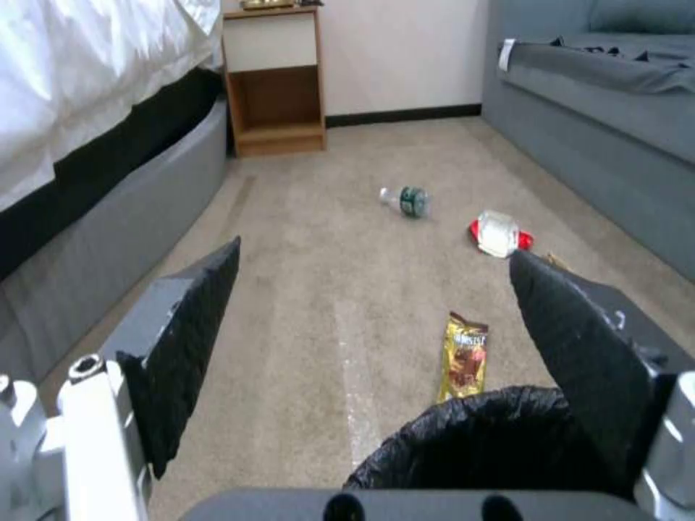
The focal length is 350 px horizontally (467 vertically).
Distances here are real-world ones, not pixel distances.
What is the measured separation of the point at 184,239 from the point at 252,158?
0.596 meters

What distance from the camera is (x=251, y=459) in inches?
20.24

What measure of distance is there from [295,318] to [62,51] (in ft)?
1.733

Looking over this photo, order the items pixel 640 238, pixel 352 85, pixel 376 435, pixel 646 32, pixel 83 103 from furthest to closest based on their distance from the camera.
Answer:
pixel 352 85
pixel 646 32
pixel 640 238
pixel 83 103
pixel 376 435

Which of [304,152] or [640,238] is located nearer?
[640,238]

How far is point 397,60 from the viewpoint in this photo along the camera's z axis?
1761mm

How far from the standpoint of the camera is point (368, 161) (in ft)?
4.699

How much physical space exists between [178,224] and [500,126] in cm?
137.9

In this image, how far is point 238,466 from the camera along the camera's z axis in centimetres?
50.5

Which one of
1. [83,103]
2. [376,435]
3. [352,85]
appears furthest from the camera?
[352,85]

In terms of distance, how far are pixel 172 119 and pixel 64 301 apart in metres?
0.553

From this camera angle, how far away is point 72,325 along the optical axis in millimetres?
681

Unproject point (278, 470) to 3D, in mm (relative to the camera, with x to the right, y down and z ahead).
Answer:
(-100, 224, 500)

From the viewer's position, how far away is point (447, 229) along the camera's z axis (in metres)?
0.983

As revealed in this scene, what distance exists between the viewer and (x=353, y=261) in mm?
890

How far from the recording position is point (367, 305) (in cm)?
76.2

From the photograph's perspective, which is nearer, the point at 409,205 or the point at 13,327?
the point at 13,327

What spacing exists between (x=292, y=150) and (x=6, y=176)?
116.4cm

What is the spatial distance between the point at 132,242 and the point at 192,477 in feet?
1.700

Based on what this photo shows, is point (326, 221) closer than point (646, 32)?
Yes

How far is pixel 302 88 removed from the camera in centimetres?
173.4

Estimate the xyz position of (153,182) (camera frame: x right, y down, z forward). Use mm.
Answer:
(-498, -150, 897)

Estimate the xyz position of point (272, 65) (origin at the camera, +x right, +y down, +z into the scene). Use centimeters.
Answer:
(-30.8, -59.7, 143.0)
